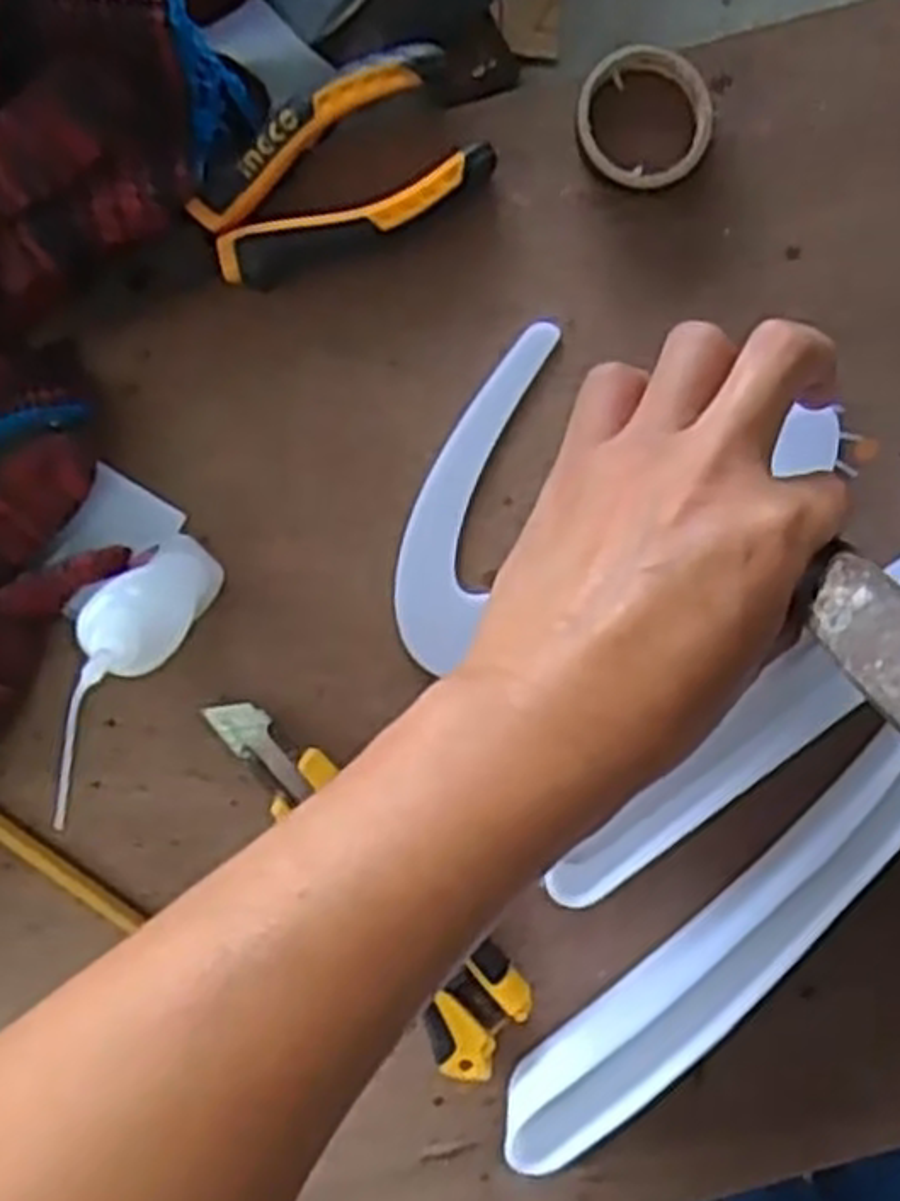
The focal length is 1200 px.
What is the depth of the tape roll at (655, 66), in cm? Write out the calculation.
Edge pixels: (644, 44), (644, 191)
Actual size ≈ 4.9 cm
Size in pixels = 191 - 44 = 147 px
Distance = focal length · actual size / size in pixels = 1200 · 4.9 / 147 = 40.0 cm
